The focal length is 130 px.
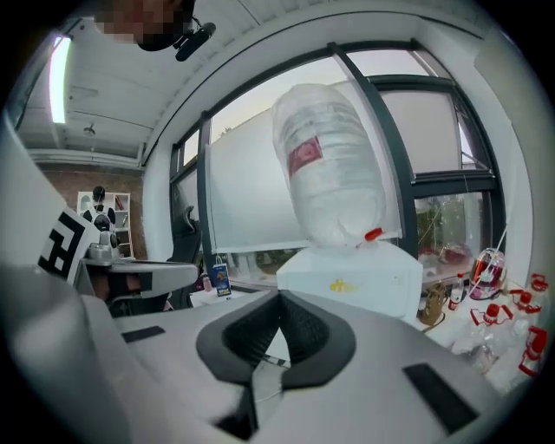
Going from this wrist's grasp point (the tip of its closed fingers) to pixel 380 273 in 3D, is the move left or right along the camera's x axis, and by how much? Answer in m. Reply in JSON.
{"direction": "right", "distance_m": 0.179}

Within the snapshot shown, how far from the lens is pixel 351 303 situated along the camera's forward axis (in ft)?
0.672

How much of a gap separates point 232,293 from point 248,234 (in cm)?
58.0

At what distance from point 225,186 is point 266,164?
1.662 feet

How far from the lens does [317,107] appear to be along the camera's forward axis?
24.6 centimetres

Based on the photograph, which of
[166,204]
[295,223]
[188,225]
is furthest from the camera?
[166,204]

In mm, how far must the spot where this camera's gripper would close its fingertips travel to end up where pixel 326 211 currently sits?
214

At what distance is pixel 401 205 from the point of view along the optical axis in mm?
571

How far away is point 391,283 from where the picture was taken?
0.573 feet

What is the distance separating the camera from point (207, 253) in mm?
1283

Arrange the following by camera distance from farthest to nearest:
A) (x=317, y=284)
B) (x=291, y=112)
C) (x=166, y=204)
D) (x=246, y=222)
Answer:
1. (x=166, y=204)
2. (x=246, y=222)
3. (x=291, y=112)
4. (x=317, y=284)

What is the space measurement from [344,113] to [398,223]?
0.707 meters

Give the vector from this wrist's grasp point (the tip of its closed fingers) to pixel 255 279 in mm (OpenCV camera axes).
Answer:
(-232, 480, 1079)

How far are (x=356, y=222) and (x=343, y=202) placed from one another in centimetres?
5.0

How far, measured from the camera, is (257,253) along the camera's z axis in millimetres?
1139

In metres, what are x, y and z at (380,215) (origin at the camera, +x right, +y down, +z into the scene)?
(0.219, -0.019, 0.245)

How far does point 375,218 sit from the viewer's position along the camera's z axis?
0.244m

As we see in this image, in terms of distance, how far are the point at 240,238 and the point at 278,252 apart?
1.292 ft

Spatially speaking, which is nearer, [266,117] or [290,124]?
[290,124]

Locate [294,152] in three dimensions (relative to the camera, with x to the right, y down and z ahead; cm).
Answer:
(3.5, -18.1, 30.3)

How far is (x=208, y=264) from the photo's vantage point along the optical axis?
50.26 inches

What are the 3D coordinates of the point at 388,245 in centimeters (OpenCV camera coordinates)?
(27.3, 5.5, 27.1)

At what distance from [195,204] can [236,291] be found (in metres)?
1.181

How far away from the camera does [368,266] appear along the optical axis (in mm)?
205

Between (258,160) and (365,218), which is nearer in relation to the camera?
(365,218)

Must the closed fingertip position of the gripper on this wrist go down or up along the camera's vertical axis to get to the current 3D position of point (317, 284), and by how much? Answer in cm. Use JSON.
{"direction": "down", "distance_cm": 6.3}

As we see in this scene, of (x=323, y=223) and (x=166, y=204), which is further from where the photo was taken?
(x=166, y=204)
